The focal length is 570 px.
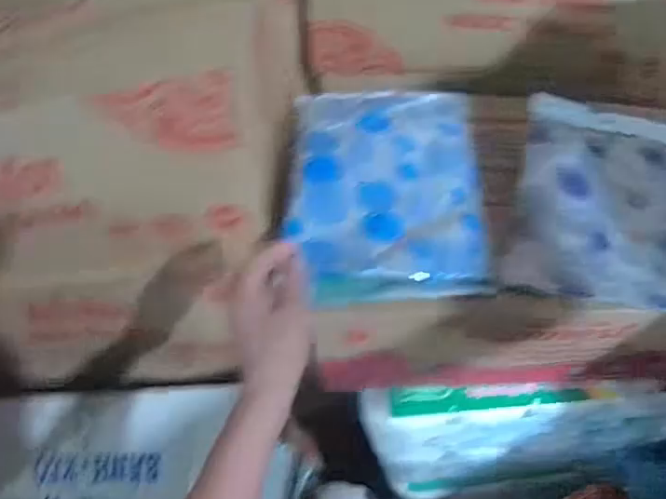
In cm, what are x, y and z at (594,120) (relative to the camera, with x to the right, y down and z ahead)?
(33.5, -18.3, 69.3)

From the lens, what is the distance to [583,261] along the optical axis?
0.53m

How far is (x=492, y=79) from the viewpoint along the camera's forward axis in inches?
29.46

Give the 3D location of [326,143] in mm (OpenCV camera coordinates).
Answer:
(-10, -118, 636)

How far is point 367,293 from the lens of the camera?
0.53 metres

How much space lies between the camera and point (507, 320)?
528mm

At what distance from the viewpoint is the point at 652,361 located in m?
0.57

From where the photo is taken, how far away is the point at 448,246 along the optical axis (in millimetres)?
550

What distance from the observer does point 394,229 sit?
1.861 ft

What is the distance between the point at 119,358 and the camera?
72.0 cm

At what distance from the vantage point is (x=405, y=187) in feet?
1.96
